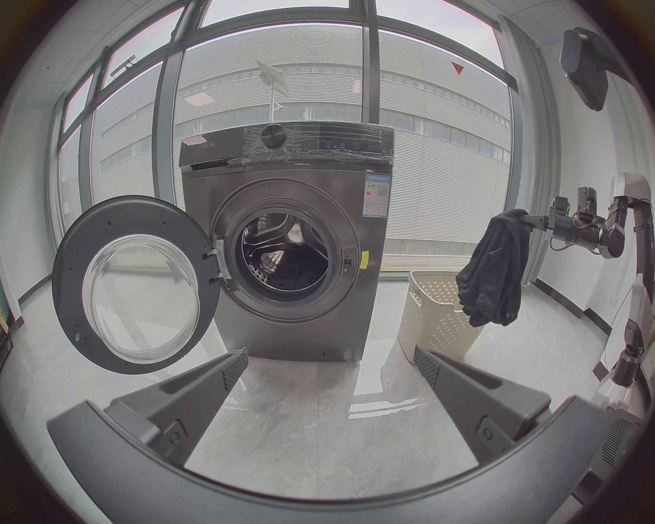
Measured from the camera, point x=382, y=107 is 35.8 inches away.
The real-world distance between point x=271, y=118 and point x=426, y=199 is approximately 47.8 inches.
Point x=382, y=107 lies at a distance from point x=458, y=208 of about 38.0 inches.
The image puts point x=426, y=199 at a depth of 46.6 inches.
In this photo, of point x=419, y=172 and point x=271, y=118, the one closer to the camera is point x=271, y=118.
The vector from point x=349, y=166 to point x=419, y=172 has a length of 40.1 inches.
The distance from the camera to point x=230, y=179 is 15.8 inches.
